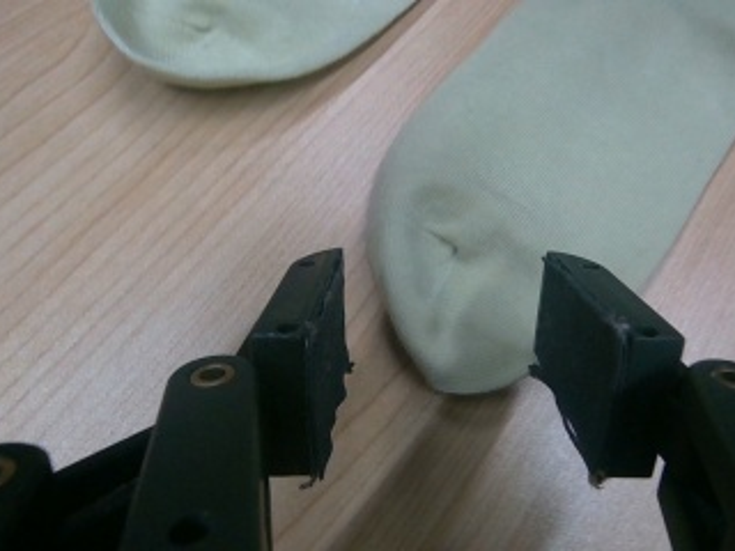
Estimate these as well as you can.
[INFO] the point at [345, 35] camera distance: 156mm
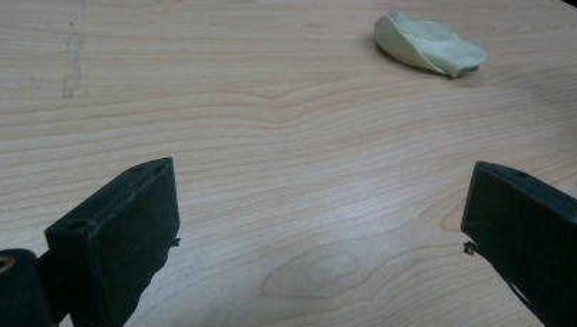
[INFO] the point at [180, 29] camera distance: 257mm
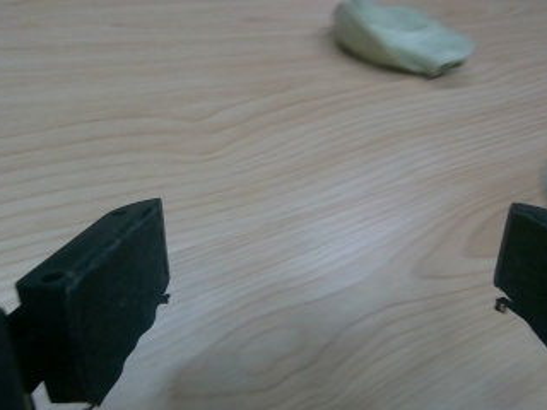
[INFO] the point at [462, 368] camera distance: 122mm
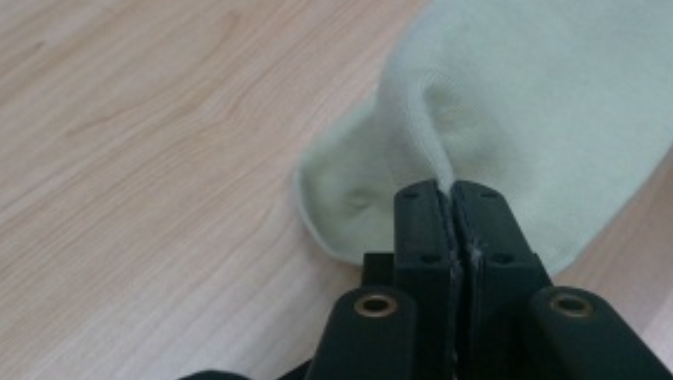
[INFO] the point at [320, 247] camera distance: 202mm
